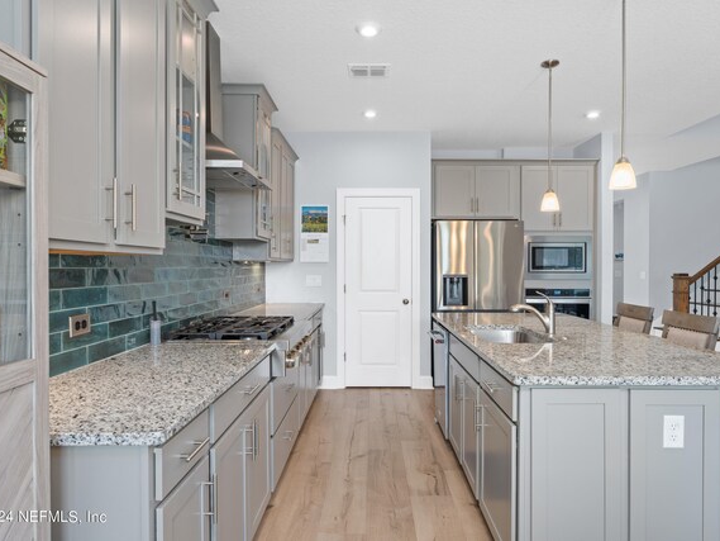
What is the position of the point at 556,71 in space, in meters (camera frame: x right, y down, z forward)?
(1.39, -1.41, 3.21)

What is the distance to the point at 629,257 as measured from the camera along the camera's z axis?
745 cm

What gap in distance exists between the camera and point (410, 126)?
446 centimetres

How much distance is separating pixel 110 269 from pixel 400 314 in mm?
3093

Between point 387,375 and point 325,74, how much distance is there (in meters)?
2.90

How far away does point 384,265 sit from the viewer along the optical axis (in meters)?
4.70

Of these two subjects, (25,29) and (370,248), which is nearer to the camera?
(25,29)

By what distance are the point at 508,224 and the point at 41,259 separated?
4303 millimetres

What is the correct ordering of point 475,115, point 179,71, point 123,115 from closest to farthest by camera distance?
point 123,115 < point 179,71 < point 475,115

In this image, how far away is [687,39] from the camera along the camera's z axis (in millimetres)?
2736

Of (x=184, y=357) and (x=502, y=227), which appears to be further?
(x=502, y=227)

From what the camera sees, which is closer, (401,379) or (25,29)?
(25,29)

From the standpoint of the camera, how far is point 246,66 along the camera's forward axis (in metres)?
3.17

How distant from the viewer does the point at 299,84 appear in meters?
3.48

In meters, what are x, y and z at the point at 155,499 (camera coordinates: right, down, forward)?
(-0.50, 0.56, 1.14)

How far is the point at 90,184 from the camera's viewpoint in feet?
4.33

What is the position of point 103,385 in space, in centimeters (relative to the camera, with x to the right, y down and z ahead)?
(-84, 38, 153)

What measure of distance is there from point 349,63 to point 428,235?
6.58 feet

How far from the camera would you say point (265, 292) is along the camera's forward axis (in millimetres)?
4723

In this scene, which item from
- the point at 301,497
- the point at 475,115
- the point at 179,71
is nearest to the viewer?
the point at 179,71

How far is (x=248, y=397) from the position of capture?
6.24ft

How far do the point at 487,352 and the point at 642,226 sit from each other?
21.4 feet

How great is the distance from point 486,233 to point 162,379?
366 centimetres
